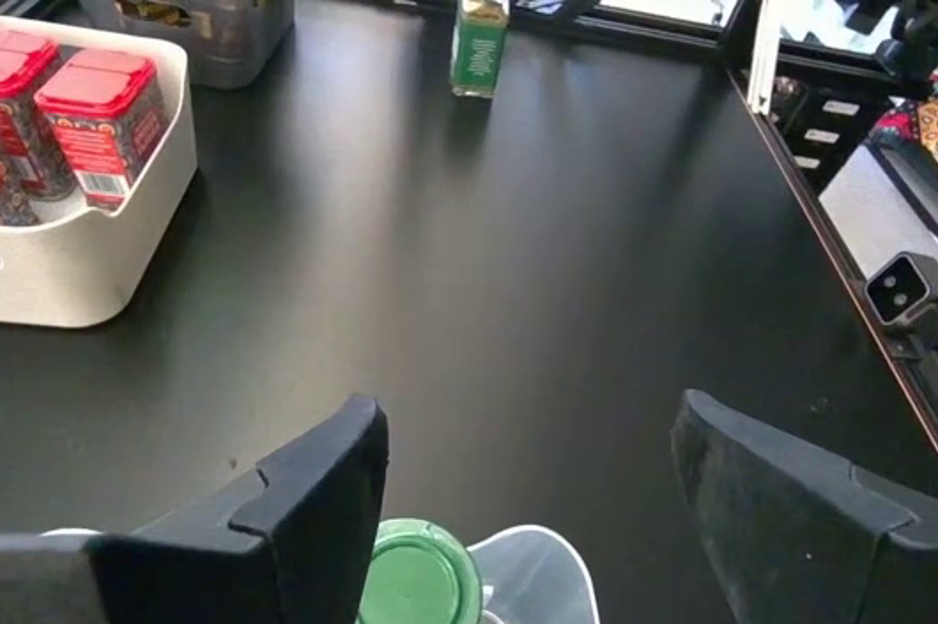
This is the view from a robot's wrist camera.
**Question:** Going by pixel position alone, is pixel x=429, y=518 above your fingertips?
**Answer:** No.

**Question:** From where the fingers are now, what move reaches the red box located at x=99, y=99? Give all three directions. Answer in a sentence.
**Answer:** Along the gripper's own axes, the red box located at x=99, y=99 is offset from the fingertips by 22.5 centimeters to the left, 6.7 centimeters up and 25.0 centimeters forward.

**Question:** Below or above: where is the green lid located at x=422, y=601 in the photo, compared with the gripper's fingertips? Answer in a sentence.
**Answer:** The green lid located at x=422, y=601 appears below the gripper's fingertips in the photo.

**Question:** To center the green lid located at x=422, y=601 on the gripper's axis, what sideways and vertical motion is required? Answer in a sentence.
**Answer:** In the plane normal to the approach direction, the tool must move to align with the green lid located at x=422, y=601 by 2.5 centimeters to the left and 7.2 centimeters down.

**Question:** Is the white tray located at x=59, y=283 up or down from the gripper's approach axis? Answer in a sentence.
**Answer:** In the tool frame, pointing straight at the white tray located at x=59, y=283 requires the gripper to move down.

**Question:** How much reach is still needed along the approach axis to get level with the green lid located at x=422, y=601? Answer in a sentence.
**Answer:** The gripper's remaining advance to be level with the green lid located at x=422, y=601 is 2.8 centimeters.

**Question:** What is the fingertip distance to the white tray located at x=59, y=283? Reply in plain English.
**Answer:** Distance from the fingertips to the white tray located at x=59, y=283: 29.5 centimeters.

